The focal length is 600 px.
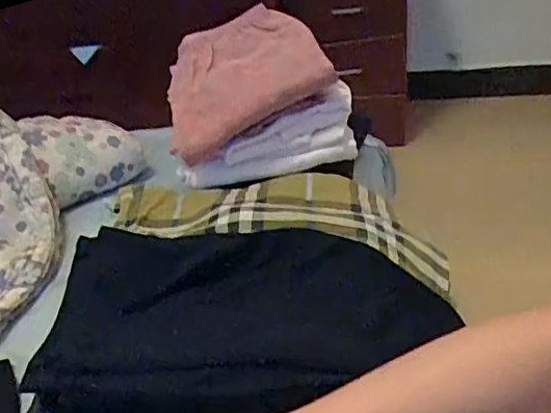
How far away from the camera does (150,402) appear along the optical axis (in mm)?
524

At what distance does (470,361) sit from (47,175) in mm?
728

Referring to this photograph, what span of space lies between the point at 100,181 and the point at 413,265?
0.495 m

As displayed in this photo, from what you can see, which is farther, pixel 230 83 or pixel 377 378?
pixel 230 83

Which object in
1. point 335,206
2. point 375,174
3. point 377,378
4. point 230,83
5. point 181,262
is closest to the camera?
point 377,378

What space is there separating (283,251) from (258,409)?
7.10 inches

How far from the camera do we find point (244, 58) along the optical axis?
91.4 centimetres

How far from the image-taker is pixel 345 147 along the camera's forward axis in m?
0.855

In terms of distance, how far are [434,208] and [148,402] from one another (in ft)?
3.067

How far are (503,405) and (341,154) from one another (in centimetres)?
54.7

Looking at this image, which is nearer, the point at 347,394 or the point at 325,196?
the point at 347,394

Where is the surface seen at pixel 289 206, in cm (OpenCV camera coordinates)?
(1.9, 0.0, 78.6)

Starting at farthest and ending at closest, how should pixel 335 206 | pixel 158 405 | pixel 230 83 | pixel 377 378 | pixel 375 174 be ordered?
pixel 375 174, pixel 230 83, pixel 335 206, pixel 158 405, pixel 377 378

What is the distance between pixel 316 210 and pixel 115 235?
256mm

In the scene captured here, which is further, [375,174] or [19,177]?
[375,174]

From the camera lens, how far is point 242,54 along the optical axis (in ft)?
2.983

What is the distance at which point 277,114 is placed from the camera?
2.714 feet

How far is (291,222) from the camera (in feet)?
2.466

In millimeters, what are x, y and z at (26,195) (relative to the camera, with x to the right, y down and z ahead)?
(-353, -16, 848)

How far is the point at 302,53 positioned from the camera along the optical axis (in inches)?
33.48

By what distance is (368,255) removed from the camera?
67.6 centimetres

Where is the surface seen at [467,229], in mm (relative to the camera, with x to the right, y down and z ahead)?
(468, 56, 1446)

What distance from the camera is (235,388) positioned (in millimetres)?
516
